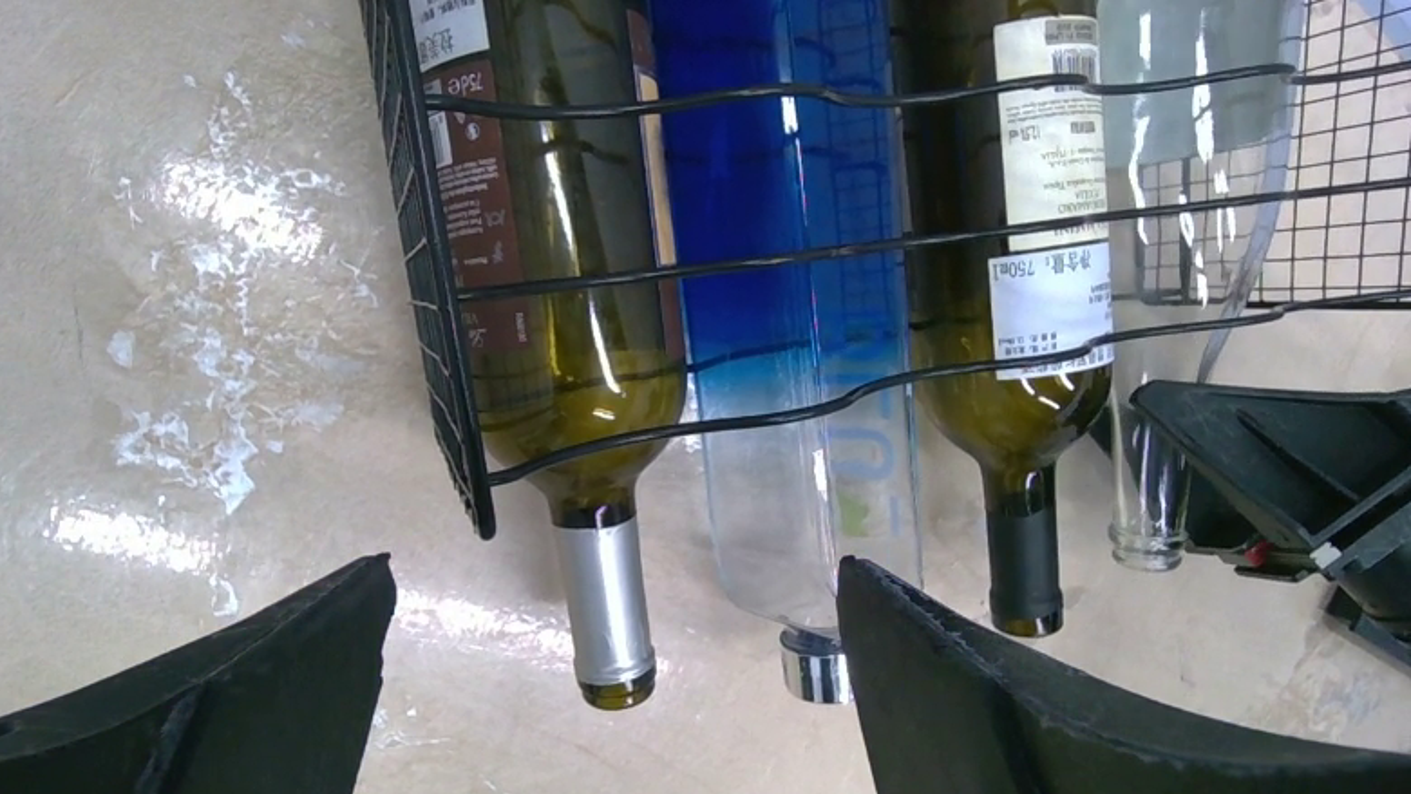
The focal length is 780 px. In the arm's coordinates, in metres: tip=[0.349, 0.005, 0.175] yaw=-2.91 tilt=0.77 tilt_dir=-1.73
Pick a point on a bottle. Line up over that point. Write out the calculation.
Bottle: pixel (1003, 152)
Spot straight below the gripper: (518, 480)
Error right in the picture ~ 0.172 m
Error up in the picture ~ 0.110 m
Picture right, in the arm's axes = (cos(yaw), sin(yaw)) = (cos(-2.91), sin(-2.91)) = (-0.973, -0.230)
Picture up, in the arm's axes = (-sin(yaw), cos(yaw)) = (0.230, -0.973)
Move = error right * picture right + error up * picture up = 0.172 * (-0.973, -0.230) + 0.110 * (0.230, -0.973) = (-0.142, -0.147) m
New position = tip + move = (0.349, 0.005) + (-0.142, -0.147) = (0.207, -0.142) m
Distance to move = sqrt((-0.142)**2 + (-0.147)**2) = 0.204 m
Lined up already (within 0.02 m)? 0.204 >= 0.02, so no
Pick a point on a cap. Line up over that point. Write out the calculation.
Cap: pixel (816, 679)
Spot straight below the gripper: (518, 480)
Error right in the picture ~ 0.114 m
Error up in the picture ~ -0.086 m
Picture right, in the arm's axes = (cos(yaw), sin(yaw)) = (cos(-2.91), sin(-2.91)) = (-0.973, -0.230)
Picture up, in the arm's axes = (-sin(yaw), cos(yaw)) = (0.230, -0.973)
Move = error right * picture right + error up * picture up = 0.114 * (-0.973, -0.230) + (-0.086) * (0.230, -0.973) = (-0.131, 0.057) m
New position = tip + move = (0.349, 0.005) + (-0.131, 0.057) = (0.218, 0.062) m
Distance to move = sqrt((-0.131)**2 + 0.057**2) = 0.143 m
Lined up already (within 0.02 m)? 0.143 >= 0.02, so no
